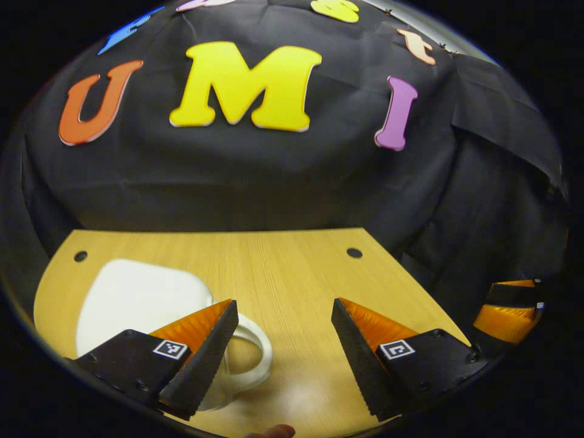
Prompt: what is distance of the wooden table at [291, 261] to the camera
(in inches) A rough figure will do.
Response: 20 in

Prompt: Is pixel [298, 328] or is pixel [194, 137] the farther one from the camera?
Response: Pixel [194, 137]

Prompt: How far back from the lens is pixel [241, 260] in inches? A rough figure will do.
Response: 19 in

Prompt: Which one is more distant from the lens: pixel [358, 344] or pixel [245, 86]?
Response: Pixel [245, 86]

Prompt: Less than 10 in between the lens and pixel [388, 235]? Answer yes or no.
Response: No

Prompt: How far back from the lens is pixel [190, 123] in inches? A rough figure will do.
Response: 14 in

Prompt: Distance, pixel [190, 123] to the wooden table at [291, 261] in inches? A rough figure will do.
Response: 19 in

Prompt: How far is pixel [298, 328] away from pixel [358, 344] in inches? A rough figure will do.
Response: 12 in

